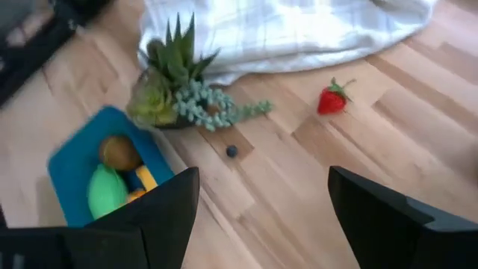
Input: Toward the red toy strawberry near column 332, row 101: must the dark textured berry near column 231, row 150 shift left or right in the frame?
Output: right
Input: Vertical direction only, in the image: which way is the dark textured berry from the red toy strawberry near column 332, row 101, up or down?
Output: down
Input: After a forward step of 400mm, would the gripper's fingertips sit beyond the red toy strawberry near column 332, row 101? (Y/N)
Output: Y
